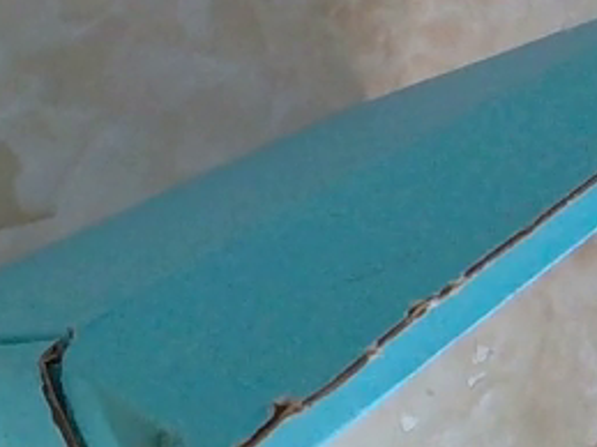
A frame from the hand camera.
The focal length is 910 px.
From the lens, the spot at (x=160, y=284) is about 12.6 cm away.
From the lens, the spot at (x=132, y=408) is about 10.0 cm away.
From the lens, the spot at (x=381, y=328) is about 10.6 cm away.
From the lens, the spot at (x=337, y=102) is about 31.2 cm away.
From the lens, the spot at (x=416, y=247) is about 12.4 cm away.
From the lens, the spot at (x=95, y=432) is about 10.9 cm away.
